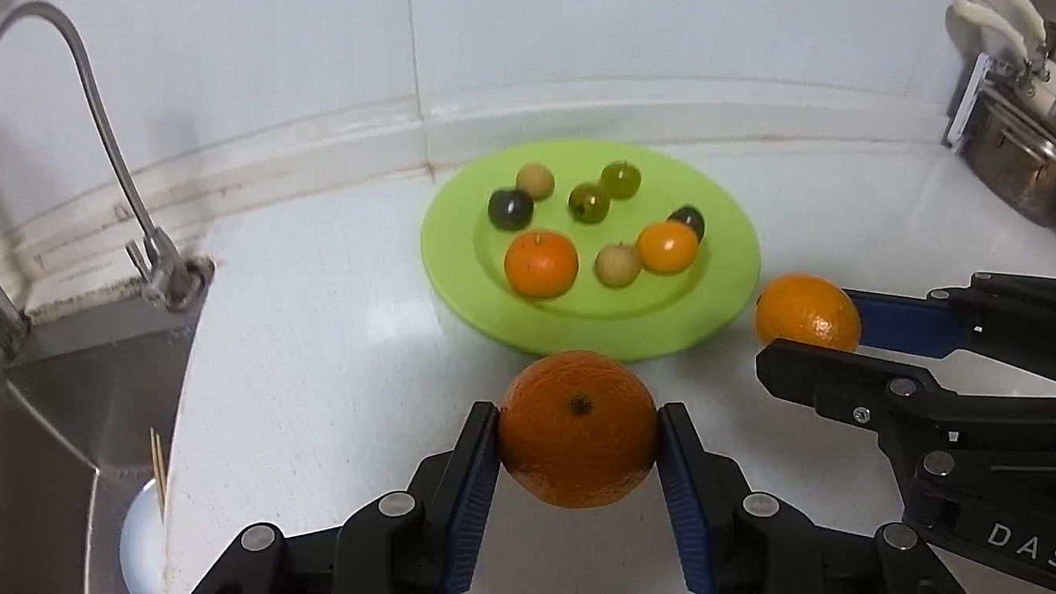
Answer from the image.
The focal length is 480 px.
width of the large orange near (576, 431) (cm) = 3.7
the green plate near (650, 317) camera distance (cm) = 26.3
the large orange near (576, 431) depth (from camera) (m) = 0.100
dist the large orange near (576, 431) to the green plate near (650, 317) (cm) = 16.9
